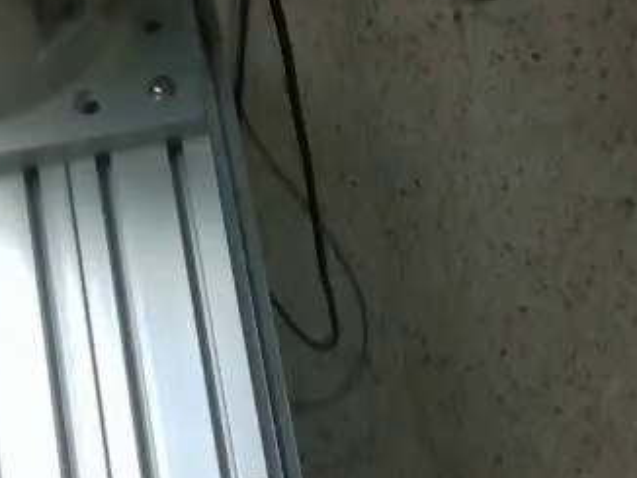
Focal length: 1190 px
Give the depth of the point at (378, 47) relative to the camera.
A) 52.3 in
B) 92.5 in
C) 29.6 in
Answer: A)
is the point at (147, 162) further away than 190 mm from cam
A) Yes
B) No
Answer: A)
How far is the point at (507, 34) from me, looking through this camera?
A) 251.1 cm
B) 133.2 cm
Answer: B)
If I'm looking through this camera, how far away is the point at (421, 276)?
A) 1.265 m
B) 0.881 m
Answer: A)
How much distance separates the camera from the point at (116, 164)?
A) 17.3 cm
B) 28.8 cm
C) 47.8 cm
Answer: C)
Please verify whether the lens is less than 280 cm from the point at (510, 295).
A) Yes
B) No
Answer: A)
